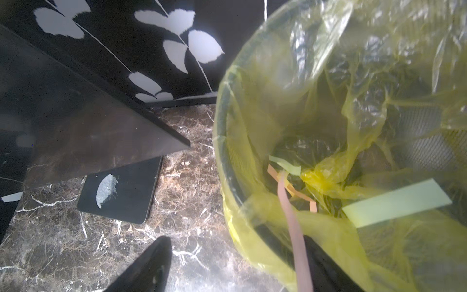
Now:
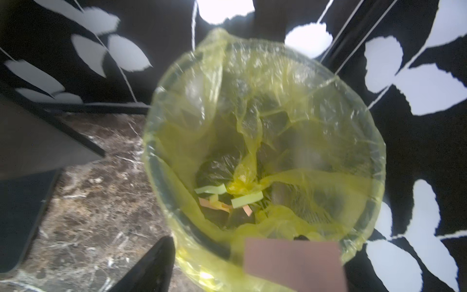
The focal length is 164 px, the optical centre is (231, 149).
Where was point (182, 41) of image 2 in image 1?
[253, 16]
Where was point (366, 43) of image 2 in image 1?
out of view
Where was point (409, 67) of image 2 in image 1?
out of view
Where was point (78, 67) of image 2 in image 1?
[168, 69]
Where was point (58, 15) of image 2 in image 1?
[153, 26]
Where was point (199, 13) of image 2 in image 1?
out of view
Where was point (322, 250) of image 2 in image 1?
moved
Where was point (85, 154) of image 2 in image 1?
[176, 144]
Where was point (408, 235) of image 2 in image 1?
out of view
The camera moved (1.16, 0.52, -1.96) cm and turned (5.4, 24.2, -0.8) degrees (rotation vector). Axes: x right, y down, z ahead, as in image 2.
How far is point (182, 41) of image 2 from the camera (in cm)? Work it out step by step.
In image 1: (253, 16)
Lens distortion: small, but non-square pixels can throw off triangulation
Depth ≈ 32.7 cm
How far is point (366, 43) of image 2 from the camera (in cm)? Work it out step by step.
In image 1: out of view, so can't triangulate
Depth ≈ 29.8 cm
